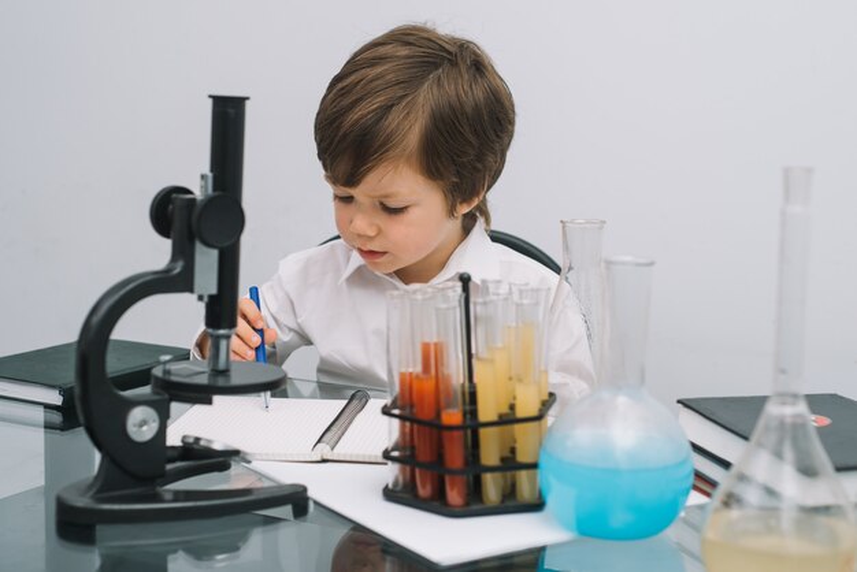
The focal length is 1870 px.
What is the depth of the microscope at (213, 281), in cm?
132.5
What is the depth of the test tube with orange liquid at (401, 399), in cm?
131.3
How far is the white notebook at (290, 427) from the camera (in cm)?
152.8
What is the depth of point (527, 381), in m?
1.306
